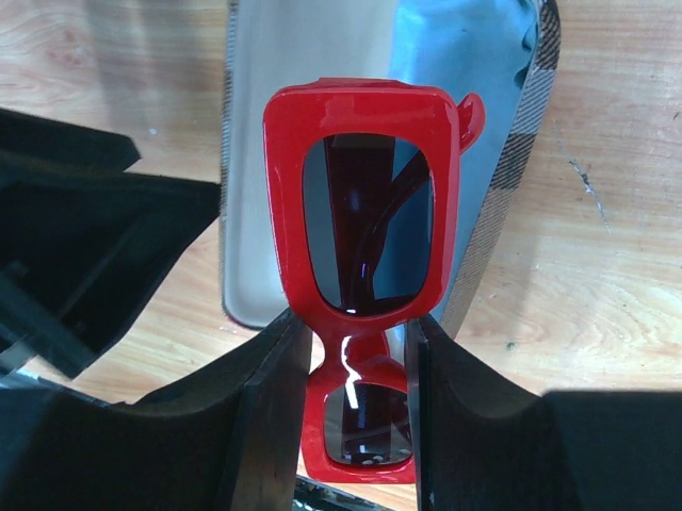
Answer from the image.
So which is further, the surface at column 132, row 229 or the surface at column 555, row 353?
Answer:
the surface at column 555, row 353
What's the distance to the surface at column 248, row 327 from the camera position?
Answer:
8.2 inches
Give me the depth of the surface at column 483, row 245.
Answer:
5.5 inches
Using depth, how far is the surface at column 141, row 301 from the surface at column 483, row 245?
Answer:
4.7 inches
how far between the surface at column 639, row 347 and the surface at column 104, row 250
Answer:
8.0 inches
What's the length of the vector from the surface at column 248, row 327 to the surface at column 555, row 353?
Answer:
5.4 inches
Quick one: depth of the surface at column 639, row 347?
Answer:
6.9 inches
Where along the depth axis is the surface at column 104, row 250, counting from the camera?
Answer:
6.1 inches
